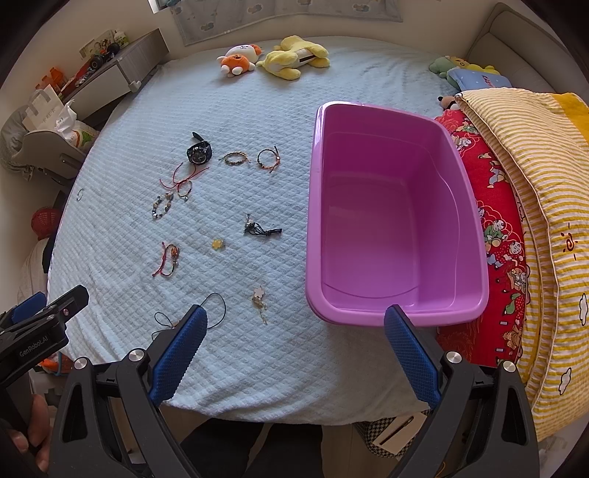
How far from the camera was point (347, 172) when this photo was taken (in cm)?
48.7

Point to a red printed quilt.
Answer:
(493, 235)

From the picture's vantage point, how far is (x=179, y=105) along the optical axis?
62.6 centimetres

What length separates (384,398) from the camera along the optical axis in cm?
34.5

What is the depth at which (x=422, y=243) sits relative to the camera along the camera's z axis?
0.417m

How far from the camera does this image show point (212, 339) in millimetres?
400

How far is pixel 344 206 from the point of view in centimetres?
47.1

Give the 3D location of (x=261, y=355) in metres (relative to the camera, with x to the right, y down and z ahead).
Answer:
(-0.064, 0.193, 0.387)

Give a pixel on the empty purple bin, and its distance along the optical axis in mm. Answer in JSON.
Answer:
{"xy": [390, 221], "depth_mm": 456}

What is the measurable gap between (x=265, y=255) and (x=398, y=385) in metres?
0.375

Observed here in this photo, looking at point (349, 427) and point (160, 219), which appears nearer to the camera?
point (160, 219)

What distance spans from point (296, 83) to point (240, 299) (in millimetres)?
704

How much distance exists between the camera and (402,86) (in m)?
0.604

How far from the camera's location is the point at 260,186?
0.495 metres

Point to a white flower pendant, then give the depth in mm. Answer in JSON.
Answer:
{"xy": [260, 296], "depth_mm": 420}

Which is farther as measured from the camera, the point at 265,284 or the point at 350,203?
the point at 350,203

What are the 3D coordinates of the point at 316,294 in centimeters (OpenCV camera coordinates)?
(2.1, 4.6, 23.5)

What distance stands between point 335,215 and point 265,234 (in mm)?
149

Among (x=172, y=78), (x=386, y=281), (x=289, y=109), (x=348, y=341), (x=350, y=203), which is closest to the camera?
(x=348, y=341)

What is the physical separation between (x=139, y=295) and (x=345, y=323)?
467mm

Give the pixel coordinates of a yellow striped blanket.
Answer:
[545,206]
